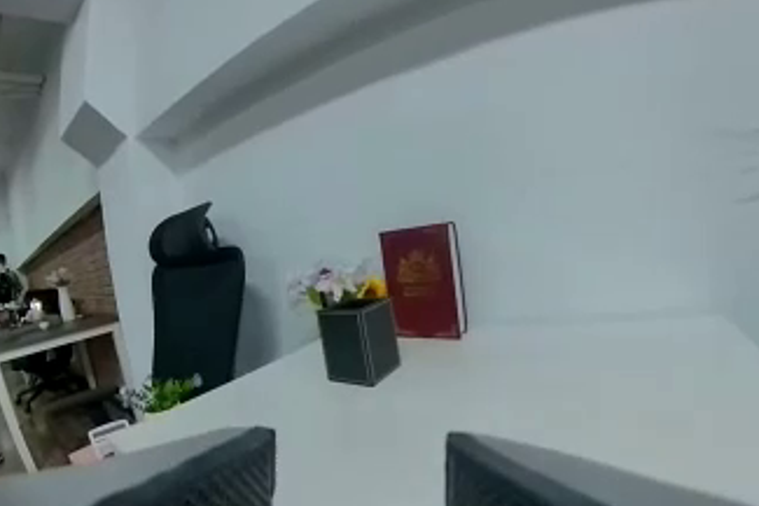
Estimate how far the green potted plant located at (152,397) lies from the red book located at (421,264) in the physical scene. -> 81.1 centimetres
